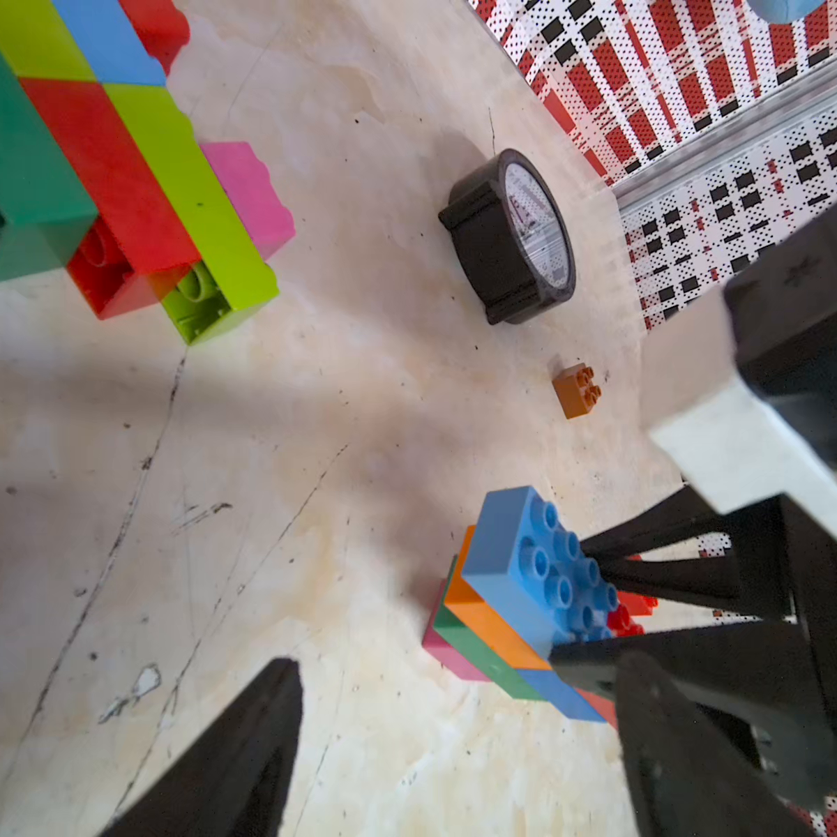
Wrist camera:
Is the blue block near (139, 71) on the gripper's right or left side?
(A) left
(B) right
A
The blue block near (139, 71) — how far ahead of the fingertips along the approach axis?
(A) 0.099 meters
(B) 0.046 meters
A
